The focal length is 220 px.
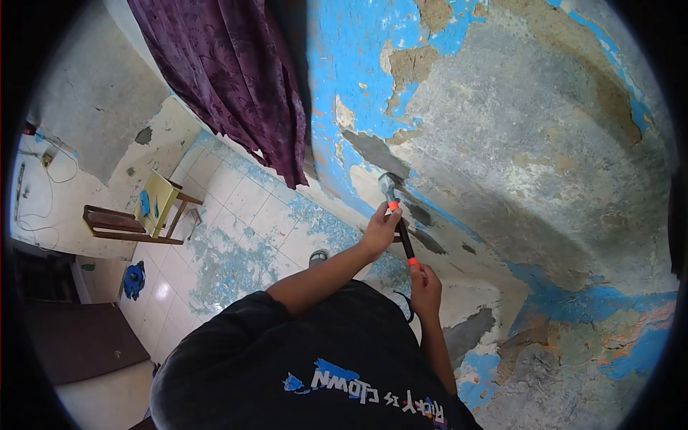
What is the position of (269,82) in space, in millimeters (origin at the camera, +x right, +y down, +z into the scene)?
(-158, -279, 352)

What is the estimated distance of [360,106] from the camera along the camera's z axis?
1.101ft

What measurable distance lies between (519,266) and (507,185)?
1.117 feet

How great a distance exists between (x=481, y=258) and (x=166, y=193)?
1.78 metres

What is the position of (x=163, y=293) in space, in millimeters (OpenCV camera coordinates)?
(-1747, 660, 1439)

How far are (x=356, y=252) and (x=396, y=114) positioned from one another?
0.27 meters

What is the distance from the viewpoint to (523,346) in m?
0.42

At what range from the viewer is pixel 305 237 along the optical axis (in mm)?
1518

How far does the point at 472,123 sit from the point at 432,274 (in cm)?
34.1

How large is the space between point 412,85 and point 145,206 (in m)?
1.83

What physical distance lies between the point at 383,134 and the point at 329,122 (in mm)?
133

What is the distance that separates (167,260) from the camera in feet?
4.90

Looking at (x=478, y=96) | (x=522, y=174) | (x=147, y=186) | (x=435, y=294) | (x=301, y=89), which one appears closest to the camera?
(x=478, y=96)

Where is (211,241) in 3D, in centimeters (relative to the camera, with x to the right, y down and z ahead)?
(-111.6, 14.6, 153.1)

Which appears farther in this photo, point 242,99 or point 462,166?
point 242,99

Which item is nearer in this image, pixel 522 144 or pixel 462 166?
pixel 522 144

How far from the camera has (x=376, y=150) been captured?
1.444 feet

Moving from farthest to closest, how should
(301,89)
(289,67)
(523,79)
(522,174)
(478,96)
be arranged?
1. (301,89)
2. (289,67)
3. (522,174)
4. (478,96)
5. (523,79)

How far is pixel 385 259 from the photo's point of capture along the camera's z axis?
4.935 ft

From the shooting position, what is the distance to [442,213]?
51.8cm

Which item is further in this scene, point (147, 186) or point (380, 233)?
point (147, 186)

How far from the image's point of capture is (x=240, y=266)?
147.4cm

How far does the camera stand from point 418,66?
20.2 centimetres
